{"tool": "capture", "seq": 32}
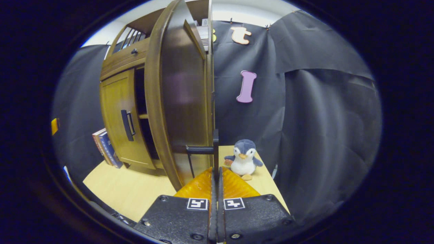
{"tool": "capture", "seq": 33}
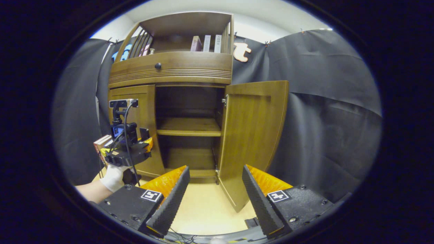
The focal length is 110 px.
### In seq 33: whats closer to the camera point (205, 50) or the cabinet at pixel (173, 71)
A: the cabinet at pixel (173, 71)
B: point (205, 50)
A

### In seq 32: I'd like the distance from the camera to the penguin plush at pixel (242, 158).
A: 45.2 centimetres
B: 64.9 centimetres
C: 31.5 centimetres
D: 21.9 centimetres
A

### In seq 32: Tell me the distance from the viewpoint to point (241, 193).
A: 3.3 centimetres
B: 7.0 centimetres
B

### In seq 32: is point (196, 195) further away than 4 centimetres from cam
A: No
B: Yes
B

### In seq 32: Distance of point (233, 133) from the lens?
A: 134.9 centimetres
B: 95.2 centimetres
B

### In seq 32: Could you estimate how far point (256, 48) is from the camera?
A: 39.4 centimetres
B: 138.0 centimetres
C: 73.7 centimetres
C

